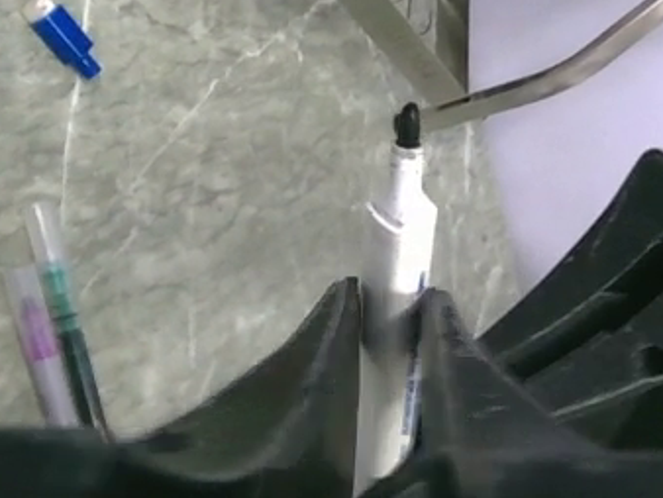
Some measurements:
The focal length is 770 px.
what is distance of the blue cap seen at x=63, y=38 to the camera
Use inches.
13.8
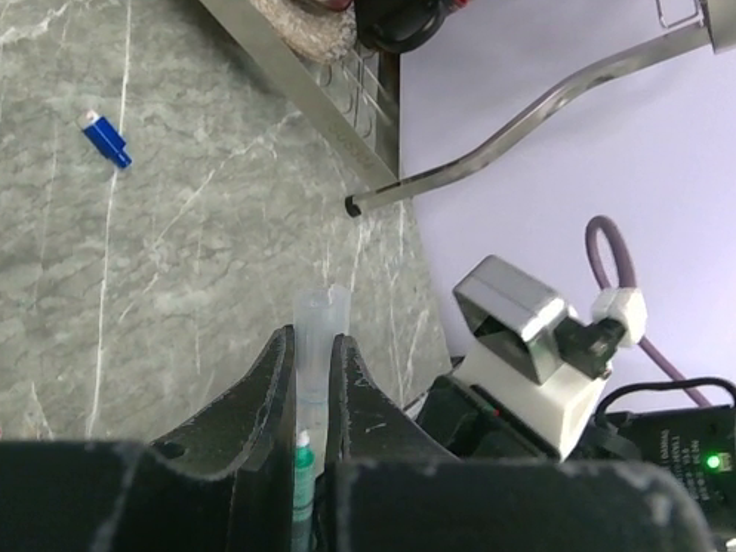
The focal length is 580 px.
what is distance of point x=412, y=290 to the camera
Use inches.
27.6
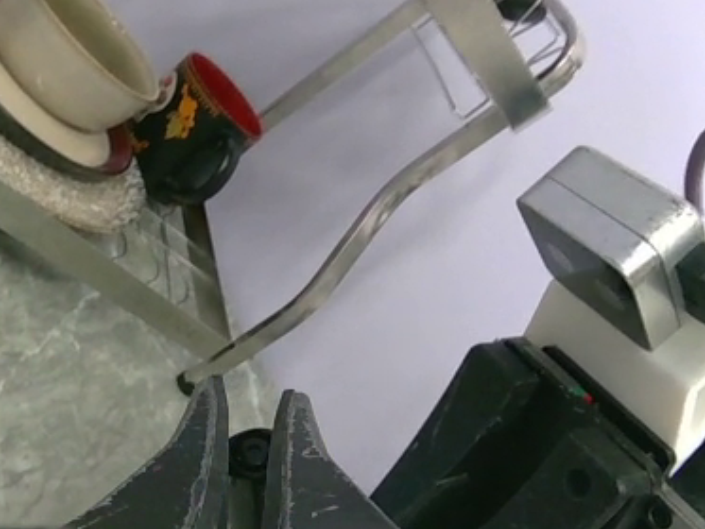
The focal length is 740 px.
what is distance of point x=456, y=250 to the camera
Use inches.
30.2
